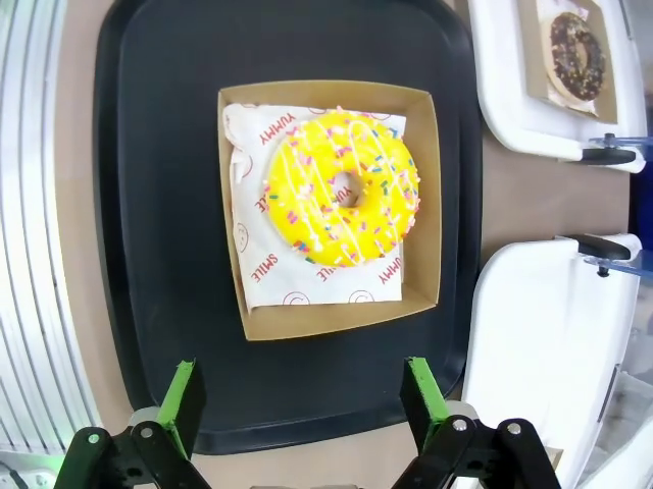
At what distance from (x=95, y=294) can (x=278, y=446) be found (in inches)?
6.77

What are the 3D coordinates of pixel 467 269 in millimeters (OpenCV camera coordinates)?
(111, 14, 277)

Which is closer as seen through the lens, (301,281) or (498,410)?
(301,281)

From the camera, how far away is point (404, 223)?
0.217m

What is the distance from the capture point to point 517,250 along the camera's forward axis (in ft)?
0.887

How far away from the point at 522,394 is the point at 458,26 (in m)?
0.359

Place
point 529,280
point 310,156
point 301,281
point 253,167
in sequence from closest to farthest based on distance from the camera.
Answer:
point 310,156 → point 253,167 → point 301,281 → point 529,280

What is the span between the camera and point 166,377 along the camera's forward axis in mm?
233

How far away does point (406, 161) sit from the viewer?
0.212m

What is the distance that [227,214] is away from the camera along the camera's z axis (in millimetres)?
215

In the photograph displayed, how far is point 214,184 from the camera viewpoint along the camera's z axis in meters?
0.222

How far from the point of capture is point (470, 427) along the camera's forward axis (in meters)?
0.089

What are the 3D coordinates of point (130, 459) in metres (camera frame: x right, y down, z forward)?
(-0.053, 0.057, 0.079)

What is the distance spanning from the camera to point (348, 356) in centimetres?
26.9

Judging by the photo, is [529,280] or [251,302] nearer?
[251,302]

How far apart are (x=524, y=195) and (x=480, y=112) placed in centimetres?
9.3

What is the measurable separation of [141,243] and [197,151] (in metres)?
0.069

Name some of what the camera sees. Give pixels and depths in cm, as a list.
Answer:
- donut (340,191): 21.8 cm
- tray (153,203): 21.3 cm
